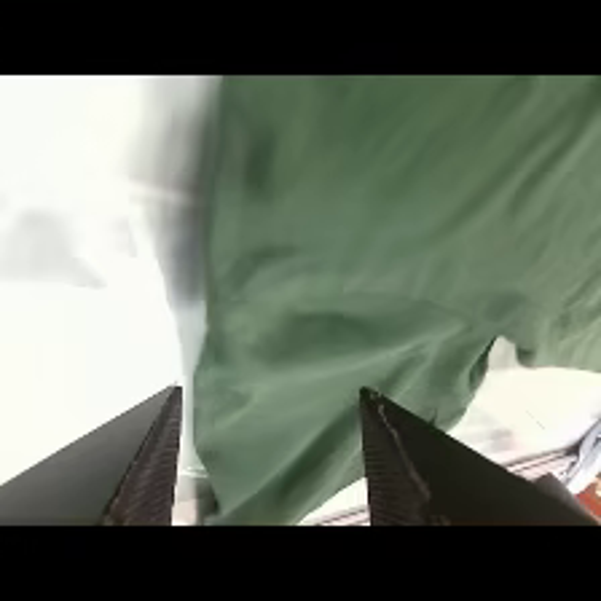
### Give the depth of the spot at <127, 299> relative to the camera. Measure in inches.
I'd say 7.4 in.

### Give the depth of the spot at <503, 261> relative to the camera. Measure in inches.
I'd say 12.4 in.

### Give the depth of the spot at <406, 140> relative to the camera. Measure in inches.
I'd say 8.3 in.

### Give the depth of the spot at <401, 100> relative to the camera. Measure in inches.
I'd say 7.7 in.

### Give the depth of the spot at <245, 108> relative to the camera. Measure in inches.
I'd say 6.5 in.

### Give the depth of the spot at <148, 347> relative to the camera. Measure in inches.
I'd say 8.1 in.

